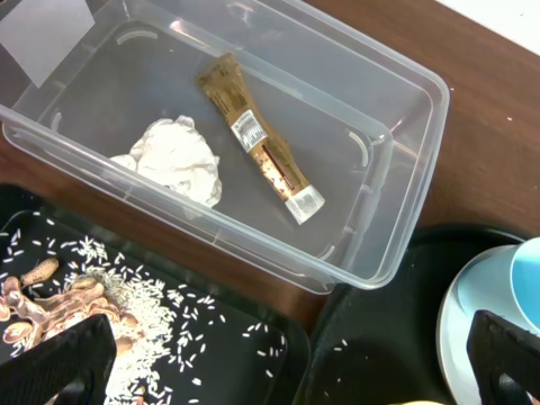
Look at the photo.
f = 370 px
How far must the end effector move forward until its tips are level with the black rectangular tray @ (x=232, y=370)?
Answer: 5.2 in
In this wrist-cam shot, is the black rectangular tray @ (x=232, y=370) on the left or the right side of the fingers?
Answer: left
